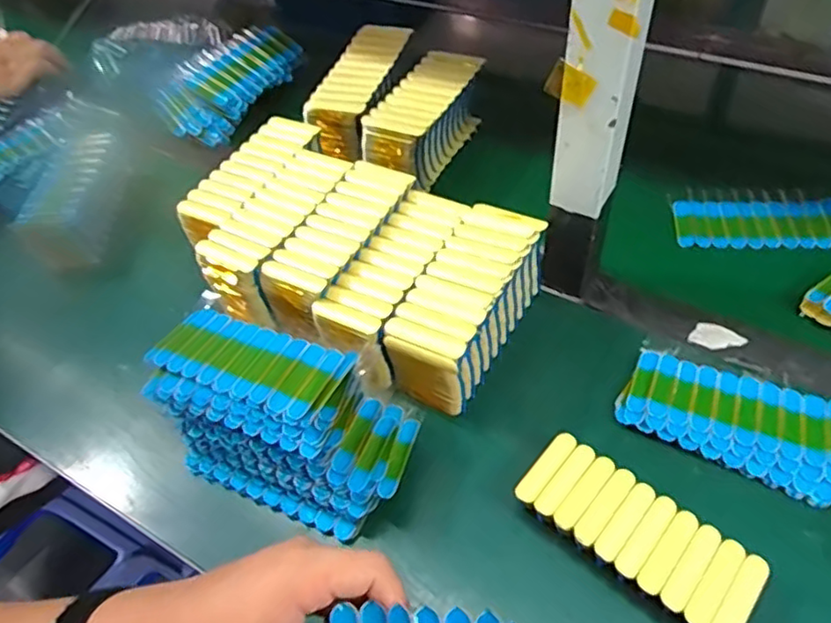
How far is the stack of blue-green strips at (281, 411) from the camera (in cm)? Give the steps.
Edge pixels: (146, 353), (404, 472)
Actual span ≈ 21.2 cm
Apparent span = √((404 − 146)² + (472 − 353)²) = 284 px
Focal length ≈ 630 px
Distance = focal length × actual span / apparent span = 630 × 21.2 / 284 = 47.0 cm
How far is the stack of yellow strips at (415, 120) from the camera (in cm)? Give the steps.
Edge pixels: (472, 55), (384, 166)
Actual span ≈ 15.6 cm
Apparent span = √((472 − 384)² + (166 − 55)²) = 142 px
Distance = focal length × actual span / apparent span = 630 × 15.6 / 142 = 69.2 cm
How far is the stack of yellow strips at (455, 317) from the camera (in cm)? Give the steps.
Edge pixels: (453, 200), (453, 416)
Actual span ≈ 17.6 cm
Apparent span = 416 − 200 = 216 px
Distance = focal length × actual span / apparent span = 630 × 17.6 / 216 = 51.3 cm
